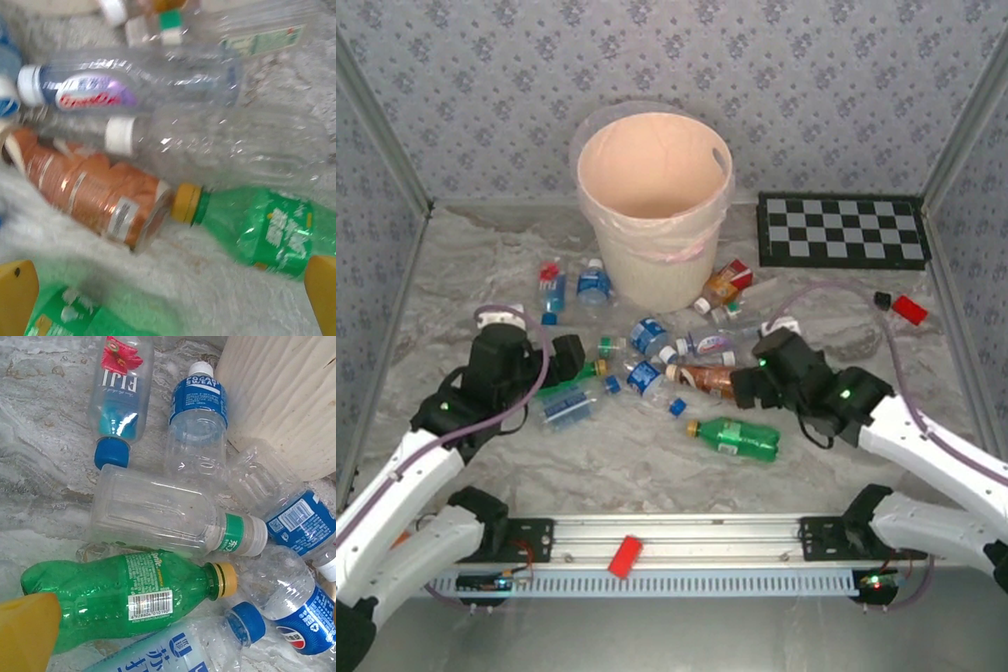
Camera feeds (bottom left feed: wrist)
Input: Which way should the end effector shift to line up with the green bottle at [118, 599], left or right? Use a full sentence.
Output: The lateral correction needed for the green bottle at [118, 599] is to the left.
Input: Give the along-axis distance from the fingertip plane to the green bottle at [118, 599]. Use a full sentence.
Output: The axial distance from the jaws to the green bottle at [118, 599] is 70 mm.
